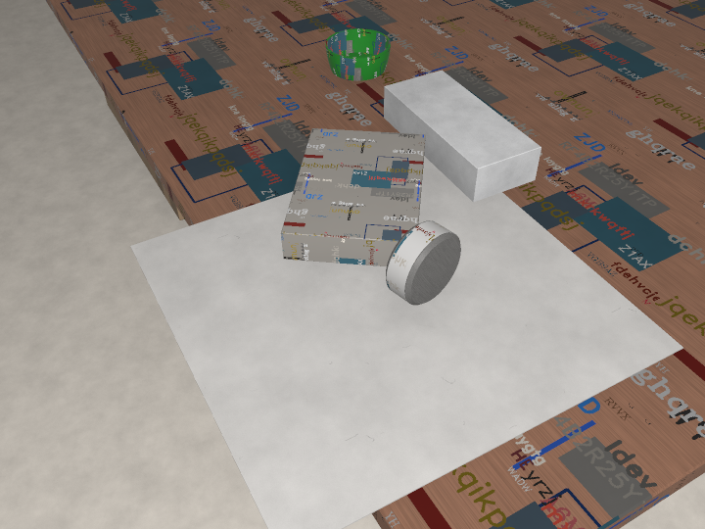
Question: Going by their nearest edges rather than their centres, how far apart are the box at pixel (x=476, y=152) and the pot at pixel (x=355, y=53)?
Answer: Approx. 0.103 metres.

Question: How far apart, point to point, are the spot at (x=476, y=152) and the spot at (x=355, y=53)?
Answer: Approx. 0.390 metres.

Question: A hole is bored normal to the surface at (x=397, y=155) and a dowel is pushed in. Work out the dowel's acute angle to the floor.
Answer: Approx. 90 degrees.

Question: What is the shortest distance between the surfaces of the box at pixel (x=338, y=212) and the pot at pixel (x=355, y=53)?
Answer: Approx. 0.197 metres.

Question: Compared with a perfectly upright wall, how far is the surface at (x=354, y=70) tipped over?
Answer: Approx. 10 degrees.

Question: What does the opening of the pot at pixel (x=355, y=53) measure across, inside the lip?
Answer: Approx. 0.096 metres.

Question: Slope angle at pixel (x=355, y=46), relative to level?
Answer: Approx. 78 degrees.

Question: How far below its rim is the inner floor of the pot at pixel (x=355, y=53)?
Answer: Approx. 0.037 metres.

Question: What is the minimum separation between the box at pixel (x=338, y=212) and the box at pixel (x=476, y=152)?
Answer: Approx. 0.004 metres.

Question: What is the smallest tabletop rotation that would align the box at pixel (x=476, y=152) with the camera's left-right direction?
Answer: Approx. 62 degrees.

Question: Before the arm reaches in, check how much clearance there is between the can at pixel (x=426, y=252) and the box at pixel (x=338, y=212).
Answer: Approx. 0.012 metres.

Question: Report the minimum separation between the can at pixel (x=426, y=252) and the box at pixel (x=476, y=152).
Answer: Approx. 0.126 metres.

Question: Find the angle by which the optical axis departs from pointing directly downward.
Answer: Approx. 47 degrees.

